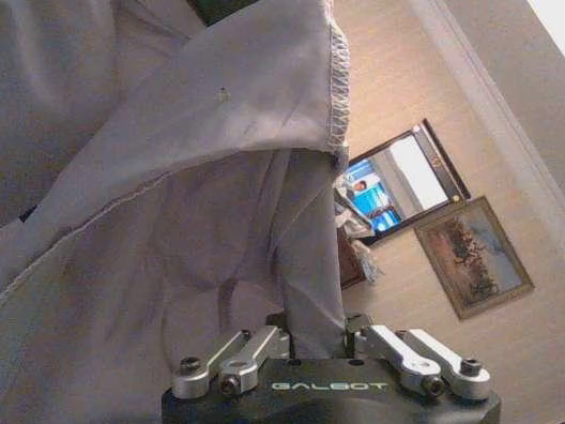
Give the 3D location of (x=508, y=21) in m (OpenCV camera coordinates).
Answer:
(1.549, -1.301, 2.837)

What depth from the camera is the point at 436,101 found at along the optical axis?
357.4cm

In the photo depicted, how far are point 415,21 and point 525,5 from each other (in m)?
1.240

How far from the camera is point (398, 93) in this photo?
3653 mm

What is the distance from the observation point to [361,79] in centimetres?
374.4

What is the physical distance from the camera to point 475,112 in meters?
3.492

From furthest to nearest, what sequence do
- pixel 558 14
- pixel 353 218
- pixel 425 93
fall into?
pixel 425 93 → pixel 353 218 → pixel 558 14

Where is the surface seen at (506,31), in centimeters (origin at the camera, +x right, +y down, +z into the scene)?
(157.8, -127.0, 291.7)

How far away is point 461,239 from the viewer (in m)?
3.363

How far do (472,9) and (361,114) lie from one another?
1152 mm

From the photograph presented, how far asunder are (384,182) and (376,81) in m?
0.924

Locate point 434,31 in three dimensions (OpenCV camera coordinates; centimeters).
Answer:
(133.1, -157.4, 364.4)

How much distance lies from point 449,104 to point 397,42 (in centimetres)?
73.7

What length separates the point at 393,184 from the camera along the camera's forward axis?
350.3cm

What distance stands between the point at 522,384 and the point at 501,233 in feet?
3.892

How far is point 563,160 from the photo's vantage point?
2.988m

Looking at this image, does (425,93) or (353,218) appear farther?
(425,93)

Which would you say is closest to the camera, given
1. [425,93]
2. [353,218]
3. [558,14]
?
[558,14]

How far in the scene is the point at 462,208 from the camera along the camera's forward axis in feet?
11.113

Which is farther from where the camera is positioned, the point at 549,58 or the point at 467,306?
the point at 467,306

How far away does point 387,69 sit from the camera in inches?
145.86

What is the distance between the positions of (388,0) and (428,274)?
247.1cm
